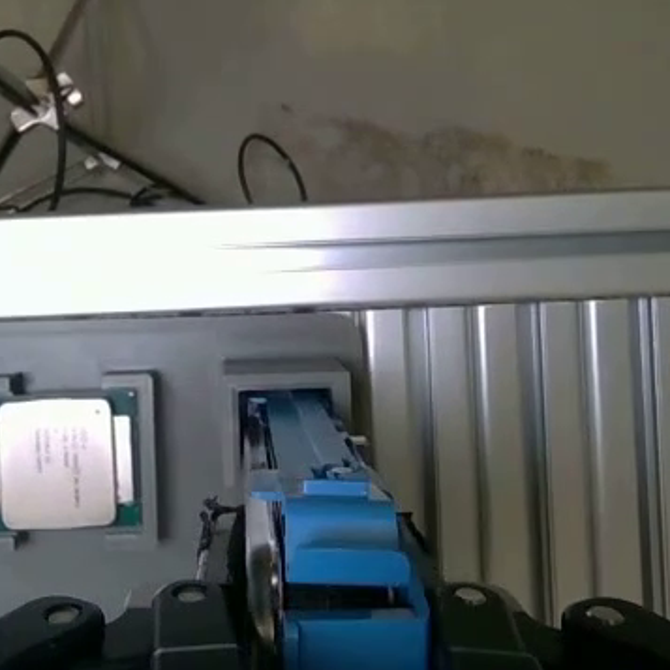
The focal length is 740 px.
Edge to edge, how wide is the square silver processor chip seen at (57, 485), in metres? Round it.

0.04 metres

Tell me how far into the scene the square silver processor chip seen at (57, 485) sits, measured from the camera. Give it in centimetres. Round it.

24 centimetres

